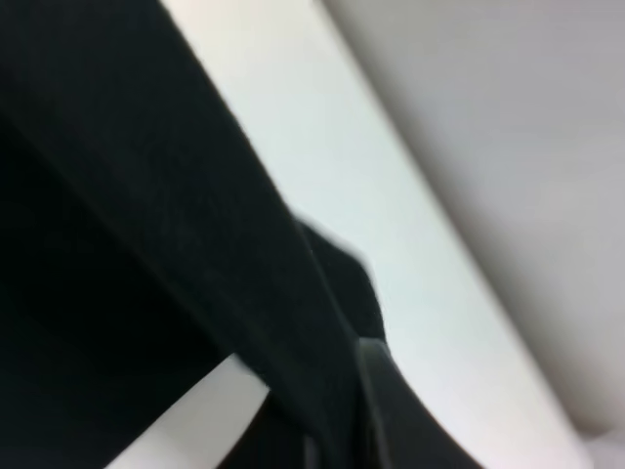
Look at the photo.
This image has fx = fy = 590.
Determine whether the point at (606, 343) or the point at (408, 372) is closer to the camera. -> point at (408, 372)
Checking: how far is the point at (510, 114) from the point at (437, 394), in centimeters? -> 17.2
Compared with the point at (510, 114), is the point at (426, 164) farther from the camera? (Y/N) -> Y
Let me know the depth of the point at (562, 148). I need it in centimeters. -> 31.6
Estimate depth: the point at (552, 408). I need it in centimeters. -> 43.1
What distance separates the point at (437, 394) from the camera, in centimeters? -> 36.9
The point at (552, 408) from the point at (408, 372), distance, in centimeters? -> 37.7
